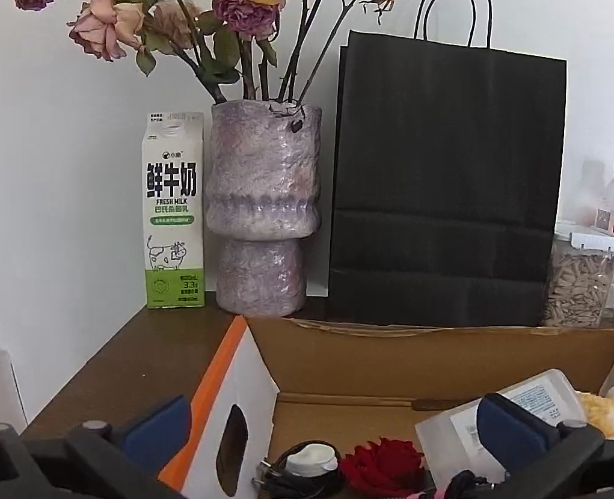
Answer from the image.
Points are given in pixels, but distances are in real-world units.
The direct distance between pixel <61, 131> and pixel <403, 220> works out to 51.0 centimetres.
Pixel <117, 270> lies at roughly 62.7 centimetres from the camera.
The real-world distance between pixel <293, 154> and pixel <353, 56> is approximately 12.6 centimetres.
The estimated depth of pixel <403, 220> from the camera is 47.7 centimetres.
In this image, the depth of pixel <293, 154> is roughly 46.5 centimetres.
Looking through the camera, pixel <131, 382> is about 35.8 centimetres away.
The range from the camera to pixel <61, 131> is 58.8 centimetres.
Pixel <373, 148> lies at roughly 46.7 centimetres from the camera.
